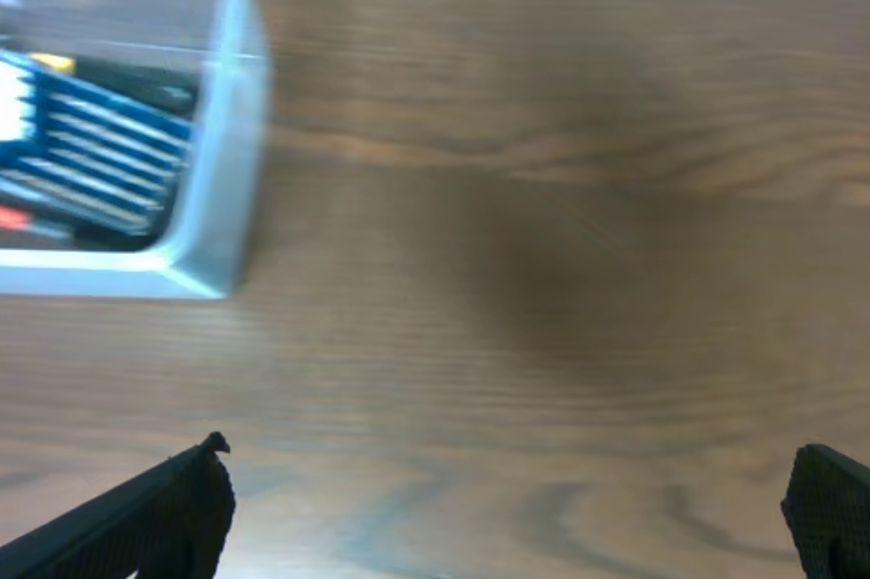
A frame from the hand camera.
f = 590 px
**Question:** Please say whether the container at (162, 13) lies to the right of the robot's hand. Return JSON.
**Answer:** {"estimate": false}

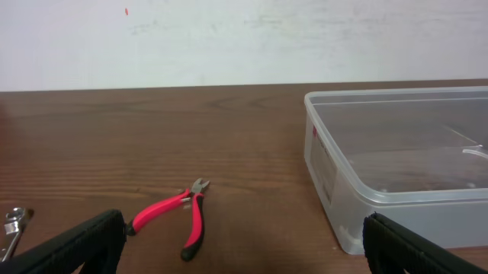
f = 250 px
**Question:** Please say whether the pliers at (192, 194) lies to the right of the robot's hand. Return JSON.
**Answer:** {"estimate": false}

